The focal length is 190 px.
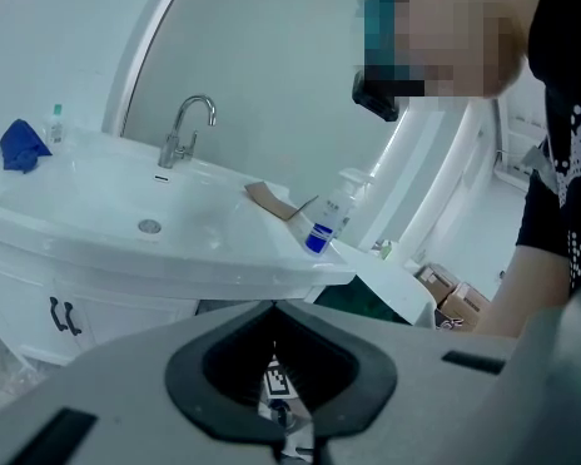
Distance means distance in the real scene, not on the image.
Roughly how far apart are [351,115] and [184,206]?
3.376 feet

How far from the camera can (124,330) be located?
33.4 centimetres

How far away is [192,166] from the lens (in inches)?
23.03

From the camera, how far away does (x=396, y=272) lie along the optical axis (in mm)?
1388

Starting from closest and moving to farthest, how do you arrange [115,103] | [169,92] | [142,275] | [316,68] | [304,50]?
[142,275], [115,103], [169,92], [304,50], [316,68]

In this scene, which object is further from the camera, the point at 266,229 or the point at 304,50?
the point at 304,50

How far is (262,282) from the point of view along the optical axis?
1.182 feet

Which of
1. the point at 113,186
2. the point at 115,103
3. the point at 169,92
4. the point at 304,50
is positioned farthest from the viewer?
the point at 304,50

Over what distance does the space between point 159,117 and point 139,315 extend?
0.732 m

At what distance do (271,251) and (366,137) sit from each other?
1.090 metres

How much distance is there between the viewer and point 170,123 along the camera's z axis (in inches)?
24.07

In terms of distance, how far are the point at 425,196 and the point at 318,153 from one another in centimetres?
159.3

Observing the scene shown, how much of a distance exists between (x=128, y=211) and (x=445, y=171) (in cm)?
260.2

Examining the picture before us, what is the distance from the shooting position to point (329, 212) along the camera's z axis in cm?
46.5

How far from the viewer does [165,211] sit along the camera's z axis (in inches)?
17.22

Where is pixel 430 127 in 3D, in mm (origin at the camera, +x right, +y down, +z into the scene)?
(1046, -733, 1098)

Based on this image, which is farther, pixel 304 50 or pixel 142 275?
pixel 304 50

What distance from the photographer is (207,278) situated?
0.968ft

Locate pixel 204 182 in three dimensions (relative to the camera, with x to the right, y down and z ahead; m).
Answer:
(-0.291, -0.168, 0.584)

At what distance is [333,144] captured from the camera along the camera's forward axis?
1038 millimetres

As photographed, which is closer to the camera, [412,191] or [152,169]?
[152,169]

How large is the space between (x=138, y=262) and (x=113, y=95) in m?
0.639

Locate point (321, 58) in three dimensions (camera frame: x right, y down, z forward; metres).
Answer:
(0.173, -0.848, 0.702)
